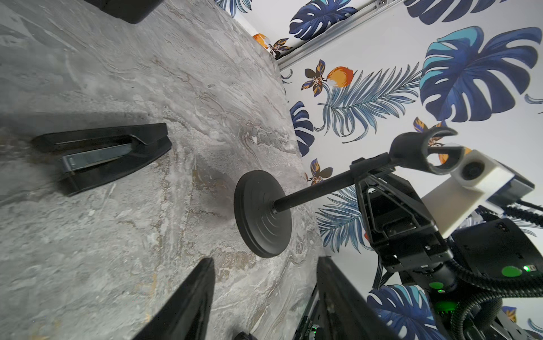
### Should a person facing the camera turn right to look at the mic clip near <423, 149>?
No.

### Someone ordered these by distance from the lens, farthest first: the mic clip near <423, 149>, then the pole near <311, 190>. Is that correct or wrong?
Wrong.

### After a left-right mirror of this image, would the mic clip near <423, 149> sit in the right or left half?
Left.

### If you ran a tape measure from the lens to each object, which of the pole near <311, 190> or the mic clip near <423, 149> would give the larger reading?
The pole.

